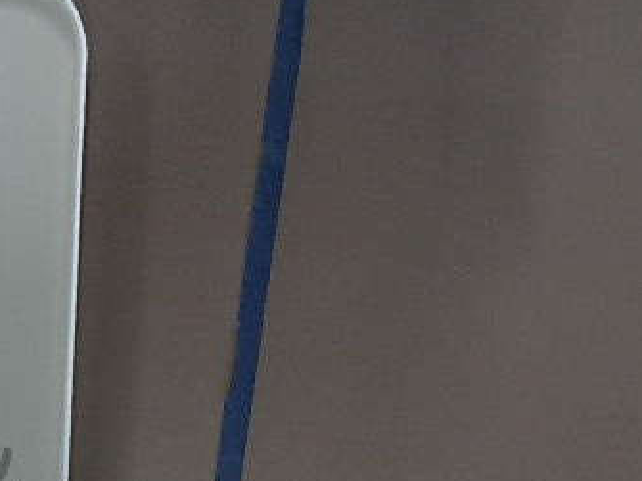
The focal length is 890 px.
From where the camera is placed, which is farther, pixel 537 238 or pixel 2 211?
pixel 537 238

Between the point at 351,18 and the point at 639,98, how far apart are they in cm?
11.2

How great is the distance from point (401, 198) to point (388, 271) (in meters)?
0.03

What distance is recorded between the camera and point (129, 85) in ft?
1.08

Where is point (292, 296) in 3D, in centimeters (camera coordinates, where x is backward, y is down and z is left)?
(-33.7, 2.1, 1.1)

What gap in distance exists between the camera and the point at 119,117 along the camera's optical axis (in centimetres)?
33.0

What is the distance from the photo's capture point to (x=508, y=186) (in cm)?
34.6

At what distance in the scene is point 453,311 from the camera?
1.128ft

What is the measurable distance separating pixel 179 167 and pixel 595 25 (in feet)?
0.54

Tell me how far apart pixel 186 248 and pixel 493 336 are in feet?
0.40

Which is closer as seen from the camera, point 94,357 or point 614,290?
point 94,357

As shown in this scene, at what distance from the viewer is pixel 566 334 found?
0.35 m

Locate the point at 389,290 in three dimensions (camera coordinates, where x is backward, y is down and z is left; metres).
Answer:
(-0.341, 0.019, -0.026)

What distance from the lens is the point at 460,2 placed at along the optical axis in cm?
34.5

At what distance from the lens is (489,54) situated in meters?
0.35

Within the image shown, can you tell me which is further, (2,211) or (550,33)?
(550,33)

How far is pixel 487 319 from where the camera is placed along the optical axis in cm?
34.5

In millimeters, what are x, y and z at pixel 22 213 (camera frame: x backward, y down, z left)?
(-325, -10, 113)

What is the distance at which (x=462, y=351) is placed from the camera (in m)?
0.34

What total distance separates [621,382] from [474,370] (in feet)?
0.18

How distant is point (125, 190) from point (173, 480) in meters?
0.11
